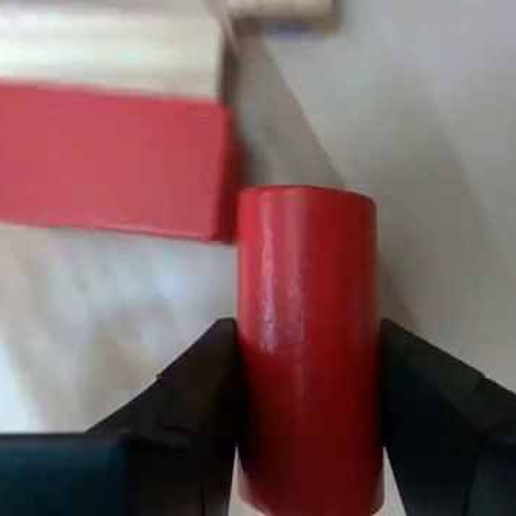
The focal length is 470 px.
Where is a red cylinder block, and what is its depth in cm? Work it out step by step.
Location: (307, 337)
Edge pixels: (240, 351), (379, 349)
Size in the image = √((379 − 240)² + (351 − 349)²) = 139 px
Actual size ≈ 2.6 cm
Distance from the camera = focal length × actual size / size in the image = 470 × 2.6 / 139 = 8.8 cm
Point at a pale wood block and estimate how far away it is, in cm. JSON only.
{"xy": [69, 46], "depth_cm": 11.3}
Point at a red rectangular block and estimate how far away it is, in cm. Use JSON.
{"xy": [88, 158], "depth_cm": 9.8}
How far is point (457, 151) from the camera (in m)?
0.12
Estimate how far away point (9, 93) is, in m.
0.10
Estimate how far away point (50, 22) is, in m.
0.11
